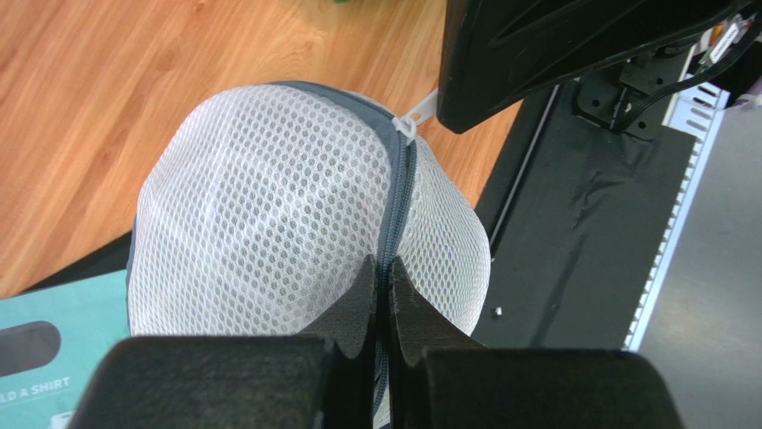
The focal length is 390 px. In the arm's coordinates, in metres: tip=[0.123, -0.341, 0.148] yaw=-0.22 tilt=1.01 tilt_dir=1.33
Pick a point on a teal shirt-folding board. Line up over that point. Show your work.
Teal shirt-folding board: at (64, 320)
Where the gripper would land: (379, 269)
Gap right in the picture ≈ -0.219 m
Gap up in the picture ≈ -0.039 m
Picture right, in the arm's axes = (cos(yaw), sin(yaw)) = (cos(-0.22), sin(-0.22)) = (0.976, -0.218)
Picture up, in the arm's axes = (-sin(yaw), cos(yaw)) = (0.218, 0.976)
Move = gap right × picture right + gap up × picture up = -0.219 × (0.976, -0.218) + (-0.039) × (0.218, 0.976) = (-0.222, 0.010) m
New position = tip + move = (0.123, -0.341) + (-0.222, 0.010) = (-0.099, -0.331) m
Length of the move = √((-0.222)² + 0.010²) = 0.222 m
Lined up before the move (within 0.02 m)? 0.222 ≥ 0.02, so no
